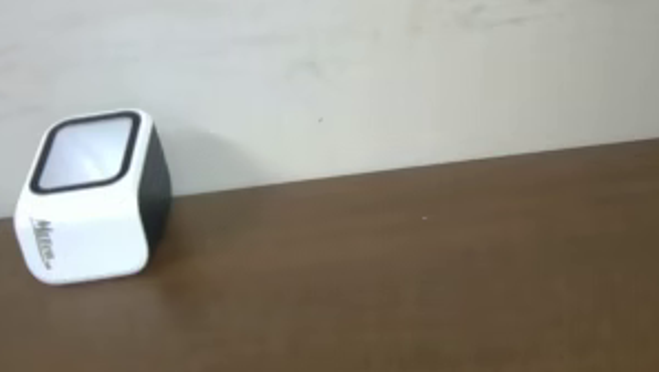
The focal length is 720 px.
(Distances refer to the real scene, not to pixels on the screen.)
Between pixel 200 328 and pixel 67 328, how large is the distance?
0.10m

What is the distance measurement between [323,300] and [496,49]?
0.862ft

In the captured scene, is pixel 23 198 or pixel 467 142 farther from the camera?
pixel 467 142

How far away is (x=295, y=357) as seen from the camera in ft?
1.35

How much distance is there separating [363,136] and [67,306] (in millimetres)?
270

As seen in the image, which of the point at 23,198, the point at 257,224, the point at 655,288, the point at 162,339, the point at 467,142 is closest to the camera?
the point at 655,288

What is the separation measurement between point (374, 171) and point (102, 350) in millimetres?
278

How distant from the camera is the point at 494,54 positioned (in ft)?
1.92

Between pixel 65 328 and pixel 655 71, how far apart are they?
49.0 cm

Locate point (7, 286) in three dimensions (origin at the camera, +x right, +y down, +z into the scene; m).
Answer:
(-0.237, 0.076, 0.559)

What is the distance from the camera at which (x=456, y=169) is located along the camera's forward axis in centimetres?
60.6

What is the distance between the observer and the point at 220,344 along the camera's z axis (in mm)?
437

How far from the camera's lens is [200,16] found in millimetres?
601

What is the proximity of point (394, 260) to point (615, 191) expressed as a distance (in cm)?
17.8

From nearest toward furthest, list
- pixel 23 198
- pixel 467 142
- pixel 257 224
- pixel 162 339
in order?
pixel 162 339
pixel 23 198
pixel 257 224
pixel 467 142

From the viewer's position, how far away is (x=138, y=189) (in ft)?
1.74

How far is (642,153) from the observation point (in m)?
0.57

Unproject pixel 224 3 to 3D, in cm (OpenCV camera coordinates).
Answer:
(-8.1, -14.3, 59.5)

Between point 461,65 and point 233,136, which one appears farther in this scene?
point 233,136

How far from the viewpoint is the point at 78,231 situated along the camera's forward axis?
527 millimetres

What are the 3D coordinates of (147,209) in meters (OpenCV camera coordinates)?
(-0.133, 0.018, 0.551)

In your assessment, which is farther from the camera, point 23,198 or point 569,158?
point 569,158

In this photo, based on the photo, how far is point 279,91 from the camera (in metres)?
0.62
